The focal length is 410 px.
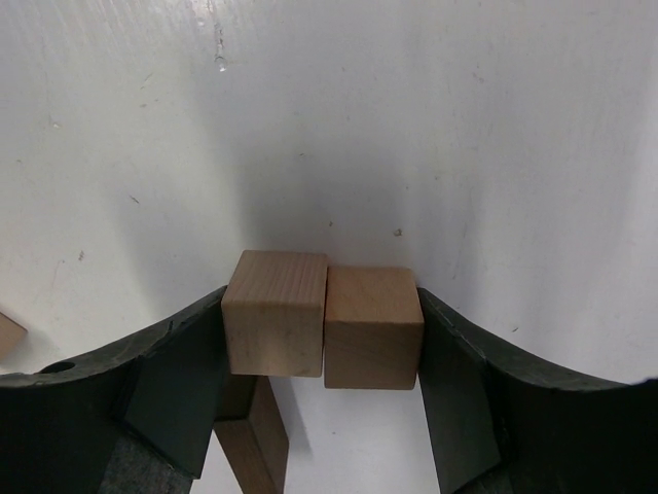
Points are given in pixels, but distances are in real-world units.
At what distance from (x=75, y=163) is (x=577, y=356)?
0.197 m

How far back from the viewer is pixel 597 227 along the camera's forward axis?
0.438 feet

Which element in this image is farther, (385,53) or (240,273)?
(240,273)

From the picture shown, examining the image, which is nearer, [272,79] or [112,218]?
[272,79]

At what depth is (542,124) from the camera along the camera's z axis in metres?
0.117

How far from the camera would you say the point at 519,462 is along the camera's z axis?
6.3 cm

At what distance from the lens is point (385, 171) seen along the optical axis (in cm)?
12.5

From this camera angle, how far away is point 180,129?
0.120 metres

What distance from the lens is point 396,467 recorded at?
0.669 feet

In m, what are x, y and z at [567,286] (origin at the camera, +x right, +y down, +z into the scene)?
(0.083, 0.015, 0.145)

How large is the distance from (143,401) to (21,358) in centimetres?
13.3

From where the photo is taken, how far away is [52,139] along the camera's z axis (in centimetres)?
12.2

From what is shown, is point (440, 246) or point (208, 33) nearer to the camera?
point (208, 33)

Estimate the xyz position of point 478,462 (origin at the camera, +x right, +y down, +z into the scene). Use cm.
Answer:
(2.7, 4.1, 7.6)

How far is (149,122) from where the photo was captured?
11.9 centimetres

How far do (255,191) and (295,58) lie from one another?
42mm

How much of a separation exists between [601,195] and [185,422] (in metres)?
0.139
